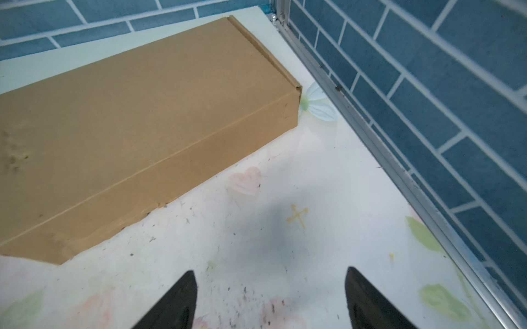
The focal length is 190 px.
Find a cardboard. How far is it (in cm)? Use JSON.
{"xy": [121, 132], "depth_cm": 17.2}
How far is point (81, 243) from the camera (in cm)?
16.7
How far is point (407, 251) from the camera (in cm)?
18.4
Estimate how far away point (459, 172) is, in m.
0.212
